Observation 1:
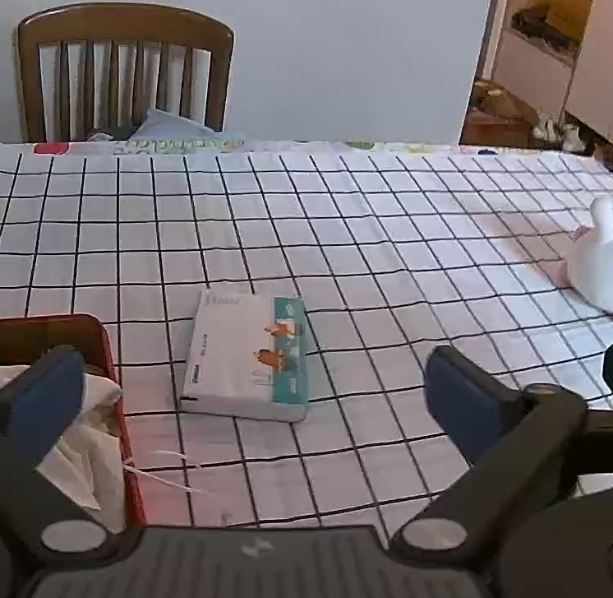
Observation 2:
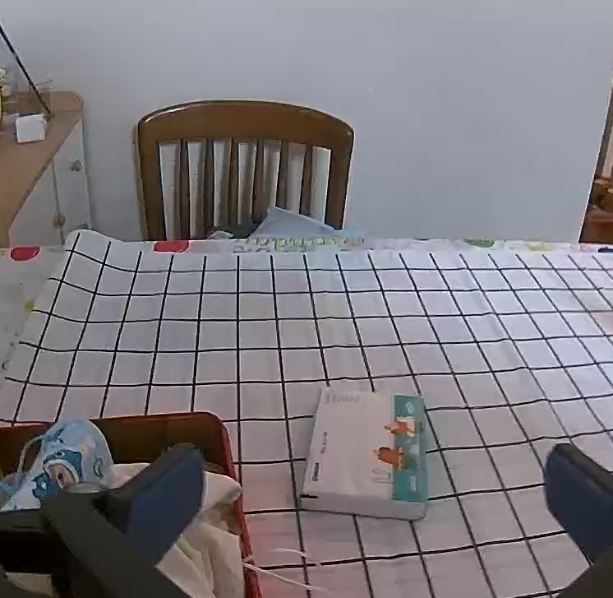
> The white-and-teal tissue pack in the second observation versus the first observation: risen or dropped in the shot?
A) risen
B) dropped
B) dropped
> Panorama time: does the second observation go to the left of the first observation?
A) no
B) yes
B) yes
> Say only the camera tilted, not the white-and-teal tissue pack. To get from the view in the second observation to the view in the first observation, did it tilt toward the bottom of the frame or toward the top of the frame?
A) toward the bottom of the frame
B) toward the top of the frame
A) toward the bottom of the frame
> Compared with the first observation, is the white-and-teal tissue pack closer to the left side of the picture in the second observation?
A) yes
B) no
B) no
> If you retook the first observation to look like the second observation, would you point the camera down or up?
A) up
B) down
A) up
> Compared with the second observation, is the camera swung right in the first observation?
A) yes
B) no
A) yes
